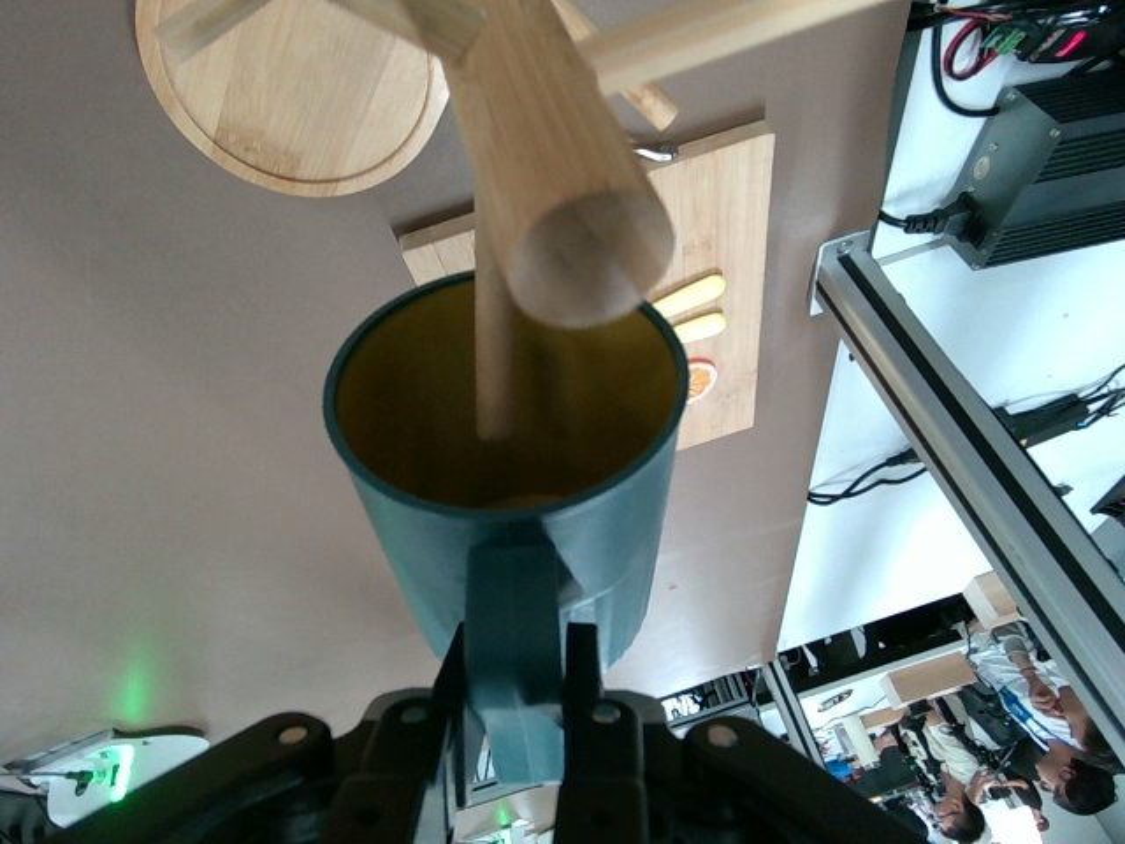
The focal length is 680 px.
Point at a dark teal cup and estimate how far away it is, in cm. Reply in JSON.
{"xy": [517, 537], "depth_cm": 13.9}
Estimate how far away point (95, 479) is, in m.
0.524
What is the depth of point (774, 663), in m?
1.563
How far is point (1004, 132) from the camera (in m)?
0.465
